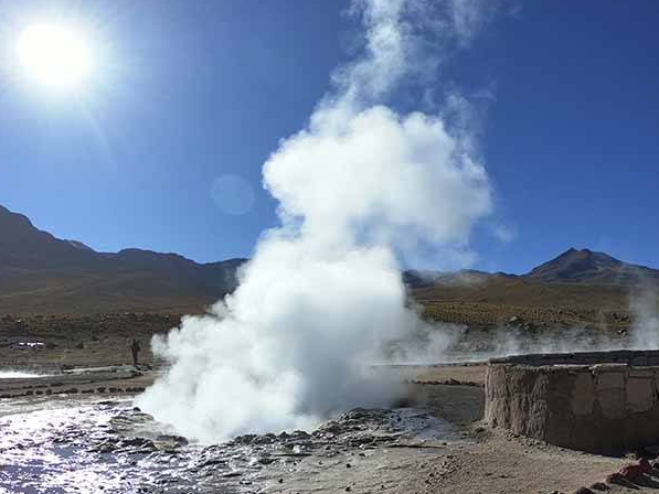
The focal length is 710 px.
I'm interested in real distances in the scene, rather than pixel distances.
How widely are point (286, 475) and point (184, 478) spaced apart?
135 cm

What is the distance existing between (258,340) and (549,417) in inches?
354

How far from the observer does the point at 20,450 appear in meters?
11.7

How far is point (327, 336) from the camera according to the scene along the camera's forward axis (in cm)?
1794

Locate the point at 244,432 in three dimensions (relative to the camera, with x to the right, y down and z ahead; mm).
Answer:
(-1573, 3473, 13033)

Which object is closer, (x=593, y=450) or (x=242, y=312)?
(x=593, y=450)

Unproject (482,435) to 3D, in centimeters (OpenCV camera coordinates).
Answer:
(255, 314, 1146)

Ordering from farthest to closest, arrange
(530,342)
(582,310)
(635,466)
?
(582,310)
(530,342)
(635,466)

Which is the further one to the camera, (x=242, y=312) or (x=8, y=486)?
(x=242, y=312)

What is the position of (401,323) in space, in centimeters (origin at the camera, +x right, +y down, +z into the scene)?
(220, 237, 2140)

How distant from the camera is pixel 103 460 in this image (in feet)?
35.2

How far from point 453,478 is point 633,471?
2.16 meters

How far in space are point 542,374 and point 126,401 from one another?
11.3 metres

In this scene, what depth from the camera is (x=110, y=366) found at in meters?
31.5

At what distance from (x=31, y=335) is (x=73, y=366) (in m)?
14.4

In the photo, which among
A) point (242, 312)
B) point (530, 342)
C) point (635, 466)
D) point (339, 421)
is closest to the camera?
point (635, 466)

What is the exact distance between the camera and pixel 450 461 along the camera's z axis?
9435 millimetres

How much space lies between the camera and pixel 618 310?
232 feet

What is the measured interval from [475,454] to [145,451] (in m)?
5.21

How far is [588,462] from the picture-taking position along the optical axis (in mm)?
8805

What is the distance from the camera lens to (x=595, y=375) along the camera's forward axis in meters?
9.94

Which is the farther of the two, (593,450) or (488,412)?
(488,412)

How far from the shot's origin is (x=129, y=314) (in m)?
57.6
